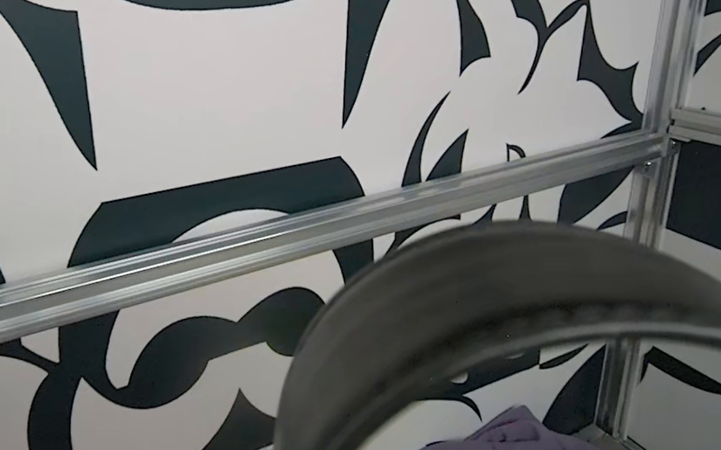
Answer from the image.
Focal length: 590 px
Q1. I want the one farther from the camera, the spot at pixel (149, 365) or the spot at pixel (648, 185).
A1. the spot at pixel (648, 185)

Q2. How far does the spot at pixel (476, 31) lie from the point of view of this shot? Roughly is fine.
A2. 61 cm

Q3. Which is the closer of the two, the spot at pixel (112, 159) or the spot at pixel (367, 44)?
A3. the spot at pixel (112, 159)

Q4. How far is the spot at pixel (174, 268) from me, looking through this camera? Roughly is fine.
A4. 49 cm

